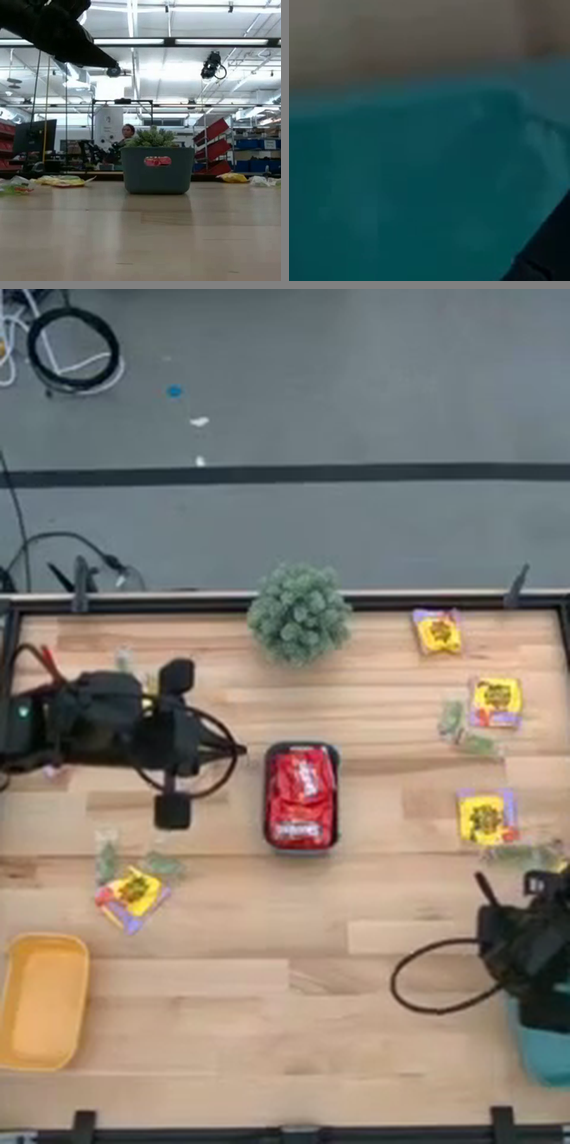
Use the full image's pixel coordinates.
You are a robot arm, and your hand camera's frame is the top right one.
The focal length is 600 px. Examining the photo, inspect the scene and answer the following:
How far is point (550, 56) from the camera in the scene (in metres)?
0.143

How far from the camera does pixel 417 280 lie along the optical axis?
0.190 m

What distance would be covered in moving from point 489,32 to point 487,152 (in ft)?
0.109

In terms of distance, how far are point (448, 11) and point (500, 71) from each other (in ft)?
0.064

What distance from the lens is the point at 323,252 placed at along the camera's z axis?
0.196m

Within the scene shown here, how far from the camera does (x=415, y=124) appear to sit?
6.52 inches

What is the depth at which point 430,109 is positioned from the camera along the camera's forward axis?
162mm

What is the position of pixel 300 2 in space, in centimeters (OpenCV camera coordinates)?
(-3.3, -3.6, 16.4)

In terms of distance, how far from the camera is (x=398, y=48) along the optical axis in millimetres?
159

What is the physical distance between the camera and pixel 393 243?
0.187m

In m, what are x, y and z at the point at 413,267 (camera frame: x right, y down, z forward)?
(-0.004, 0.038, 0.188)

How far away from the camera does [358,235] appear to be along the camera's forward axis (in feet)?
0.622

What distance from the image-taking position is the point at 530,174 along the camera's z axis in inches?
6.27

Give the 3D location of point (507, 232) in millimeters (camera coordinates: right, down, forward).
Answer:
(22, 26, 170)

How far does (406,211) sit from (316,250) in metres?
0.035
